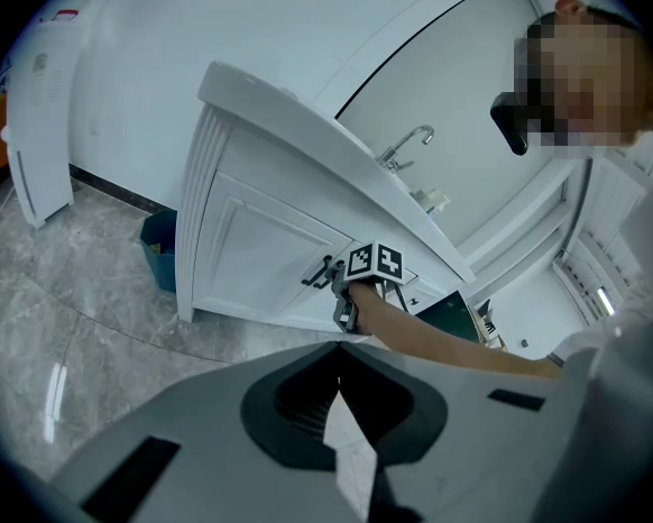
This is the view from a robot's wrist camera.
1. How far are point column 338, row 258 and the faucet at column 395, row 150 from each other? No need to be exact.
Straight line: 538 mm.
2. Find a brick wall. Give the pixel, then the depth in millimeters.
This image doesn't seem to have a brick wall in it.
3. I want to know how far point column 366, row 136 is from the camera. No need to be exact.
Close to 695 mm.
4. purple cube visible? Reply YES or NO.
NO
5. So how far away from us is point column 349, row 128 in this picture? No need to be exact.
The camera is 665 mm from point column 349, row 128.
